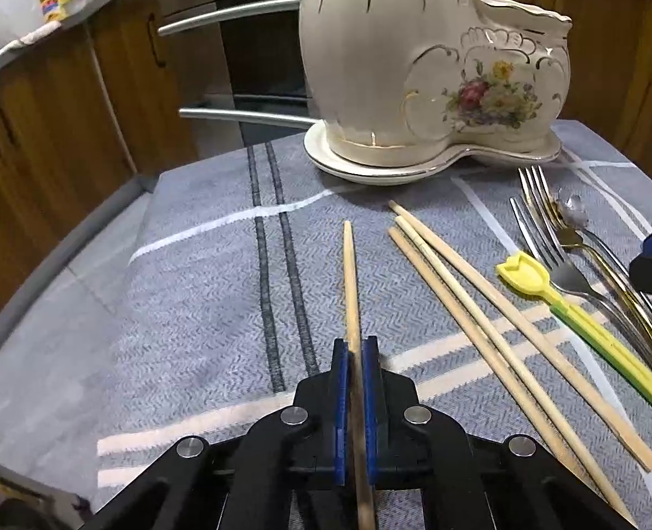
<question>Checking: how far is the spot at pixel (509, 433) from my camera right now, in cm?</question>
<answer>10</answer>
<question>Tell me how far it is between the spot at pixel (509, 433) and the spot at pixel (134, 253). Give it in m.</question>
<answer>0.22</answer>
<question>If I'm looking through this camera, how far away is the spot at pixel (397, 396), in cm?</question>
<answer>9</answer>
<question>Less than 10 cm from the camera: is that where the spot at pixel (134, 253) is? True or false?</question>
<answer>false</answer>
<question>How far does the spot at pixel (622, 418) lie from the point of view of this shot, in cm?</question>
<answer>9</answer>
